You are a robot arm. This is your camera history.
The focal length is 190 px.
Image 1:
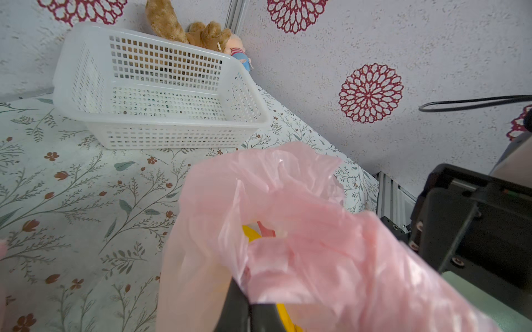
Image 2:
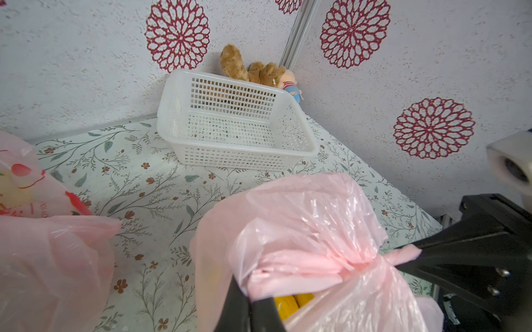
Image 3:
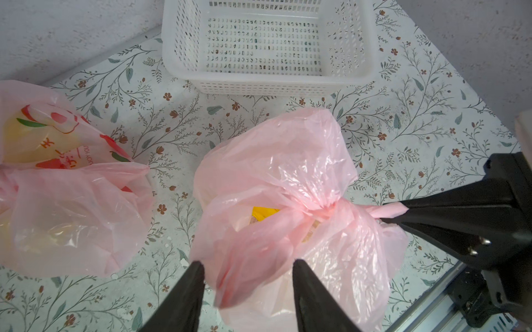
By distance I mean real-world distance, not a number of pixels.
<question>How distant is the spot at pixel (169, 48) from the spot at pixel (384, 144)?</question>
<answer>approx. 432 mm</answer>
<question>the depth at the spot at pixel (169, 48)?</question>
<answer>approx. 286 mm</answer>
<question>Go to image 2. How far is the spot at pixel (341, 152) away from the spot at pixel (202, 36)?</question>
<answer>approx. 532 mm</answer>
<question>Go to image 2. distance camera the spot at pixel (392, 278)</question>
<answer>approx. 104 mm</answer>
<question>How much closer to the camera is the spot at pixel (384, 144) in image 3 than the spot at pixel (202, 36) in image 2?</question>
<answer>106 mm</answer>
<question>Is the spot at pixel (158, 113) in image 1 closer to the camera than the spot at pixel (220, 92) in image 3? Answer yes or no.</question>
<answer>no</answer>
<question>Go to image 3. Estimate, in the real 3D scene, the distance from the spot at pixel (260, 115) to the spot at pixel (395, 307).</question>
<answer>approx. 410 mm</answer>
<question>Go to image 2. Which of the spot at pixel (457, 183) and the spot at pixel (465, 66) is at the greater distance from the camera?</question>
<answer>the spot at pixel (457, 183)</answer>
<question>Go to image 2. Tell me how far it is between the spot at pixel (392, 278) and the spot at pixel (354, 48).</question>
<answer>approx. 707 mm</answer>
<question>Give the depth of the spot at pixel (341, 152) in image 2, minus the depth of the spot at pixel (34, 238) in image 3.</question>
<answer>421 mm</answer>
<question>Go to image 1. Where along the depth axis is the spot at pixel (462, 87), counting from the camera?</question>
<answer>approx. 463 mm</answer>
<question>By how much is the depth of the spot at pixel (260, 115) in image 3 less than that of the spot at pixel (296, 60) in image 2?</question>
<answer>382 mm</answer>
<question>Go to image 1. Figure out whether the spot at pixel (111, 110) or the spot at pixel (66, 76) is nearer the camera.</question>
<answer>the spot at pixel (66, 76)</answer>
